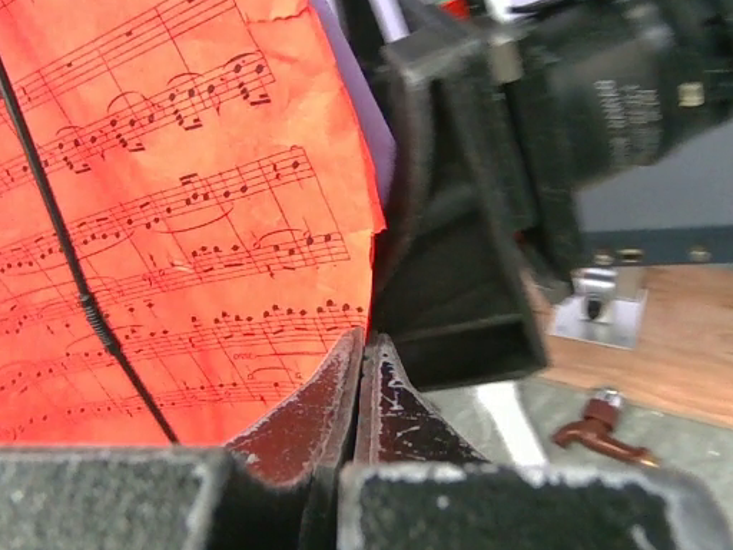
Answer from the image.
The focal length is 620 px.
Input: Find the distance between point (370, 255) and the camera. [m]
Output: 0.154 m
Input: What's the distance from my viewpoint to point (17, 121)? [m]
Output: 0.158 m
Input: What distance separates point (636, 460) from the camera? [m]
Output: 0.618 m
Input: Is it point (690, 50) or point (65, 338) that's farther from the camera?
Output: point (65, 338)
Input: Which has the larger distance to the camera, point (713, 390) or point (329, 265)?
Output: point (713, 390)
